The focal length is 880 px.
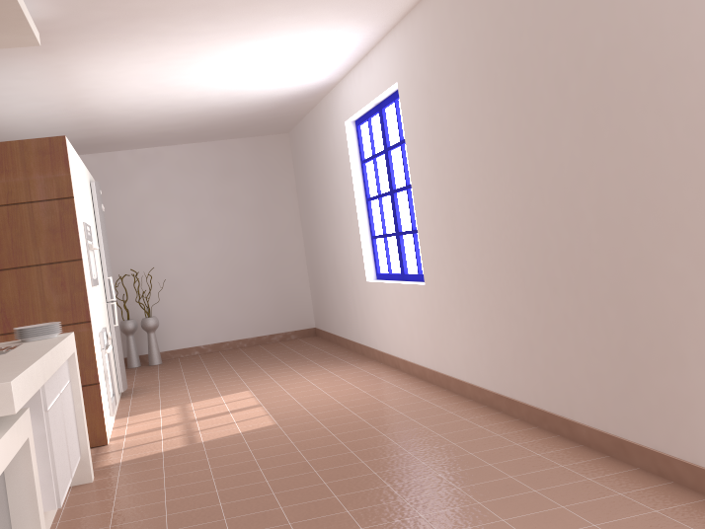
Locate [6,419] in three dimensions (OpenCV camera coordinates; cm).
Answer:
(-115, 52, 295)

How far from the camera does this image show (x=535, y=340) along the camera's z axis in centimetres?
443

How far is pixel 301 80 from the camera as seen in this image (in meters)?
7.43

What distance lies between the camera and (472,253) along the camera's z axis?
5.13 m

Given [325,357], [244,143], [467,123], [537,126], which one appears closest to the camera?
[537,126]

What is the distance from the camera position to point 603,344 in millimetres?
3751

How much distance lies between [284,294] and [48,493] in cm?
704

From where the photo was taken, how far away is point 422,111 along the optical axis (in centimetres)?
565

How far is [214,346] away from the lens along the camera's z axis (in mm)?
10453

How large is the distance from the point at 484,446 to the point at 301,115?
19.2 ft

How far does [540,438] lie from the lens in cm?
428

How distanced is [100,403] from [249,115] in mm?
4136

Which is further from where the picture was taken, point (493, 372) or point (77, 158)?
point (77, 158)

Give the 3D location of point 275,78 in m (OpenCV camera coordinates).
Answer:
(-0.63, -1.54, 7.19)

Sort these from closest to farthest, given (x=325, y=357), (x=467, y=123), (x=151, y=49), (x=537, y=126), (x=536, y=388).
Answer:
(x=537, y=126) < (x=536, y=388) < (x=467, y=123) < (x=151, y=49) < (x=325, y=357)

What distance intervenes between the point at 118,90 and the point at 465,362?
11.4 ft

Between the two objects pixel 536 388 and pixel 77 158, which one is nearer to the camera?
pixel 536 388

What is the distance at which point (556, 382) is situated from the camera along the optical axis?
4267 millimetres

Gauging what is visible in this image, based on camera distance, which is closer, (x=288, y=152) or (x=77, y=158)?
(x=77, y=158)

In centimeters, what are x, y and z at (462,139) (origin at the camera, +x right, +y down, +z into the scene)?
(63, -72, 502)

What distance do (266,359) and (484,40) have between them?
520 centimetres

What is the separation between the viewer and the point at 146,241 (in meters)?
10.3

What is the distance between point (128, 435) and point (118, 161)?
5105 millimetres
